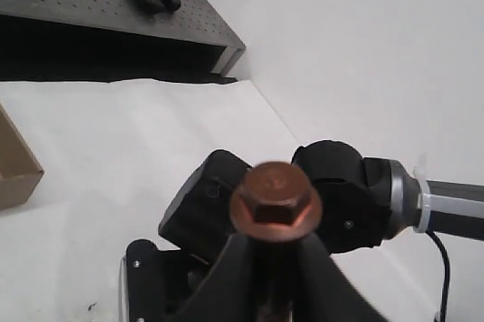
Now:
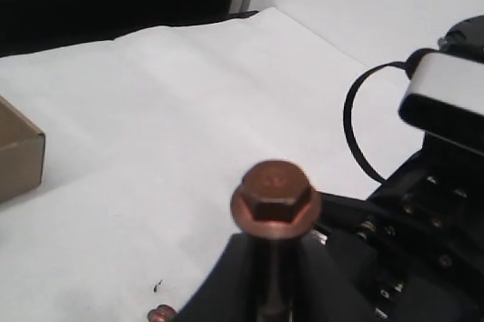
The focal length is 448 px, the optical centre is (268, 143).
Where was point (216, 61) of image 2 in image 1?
[187, 121]
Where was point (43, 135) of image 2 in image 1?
[42, 172]
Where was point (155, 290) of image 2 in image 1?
[89, 309]
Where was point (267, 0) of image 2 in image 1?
[246, 73]
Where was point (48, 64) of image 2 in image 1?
[52, 94]
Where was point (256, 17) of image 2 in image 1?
[231, 86]
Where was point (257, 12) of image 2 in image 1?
[234, 80]
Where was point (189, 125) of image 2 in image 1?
[150, 176]
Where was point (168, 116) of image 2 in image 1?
[135, 165]
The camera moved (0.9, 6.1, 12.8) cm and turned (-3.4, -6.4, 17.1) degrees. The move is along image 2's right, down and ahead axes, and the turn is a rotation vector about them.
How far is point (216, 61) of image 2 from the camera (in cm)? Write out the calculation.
Same point in image 1: (187, 121)
Lens distortion: small
With the camera's turn undone = (187, 121) rotated by (3.4, 6.4, -17.1) degrees = (230, 112)
Shift in y = 112 - 61 = 51 px
Pixels from centre = 112 - 143 = -31 px
Depth = (focal length * move down - pixels from centre * move ahead) / shift = (448 * 6.1 - (-31) * 12.8) / 51 = (2732.8 - (-396.8)) / 51 = 3129.6 / 51 = 61.4 cm
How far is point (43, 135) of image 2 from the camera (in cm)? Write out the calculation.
Same point in image 1: (42, 172)
Lens distortion: small
With the camera's turn undone = (42, 172) rotated by (3.4, 6.4, -17.1) degrees = (116, 200)
Shift in x = 116 - 43 = 73 px
Pixels from centre = 116 - 268 = -152 px
Depth = (focal length * move right - pixels from centre * move ahead) / shift = (448 * 0.9 - (-152) * 12.8) / 73 = (403.2 - (-1945.6)) / 73 = 2348.8 / 73 = 32.2 cm
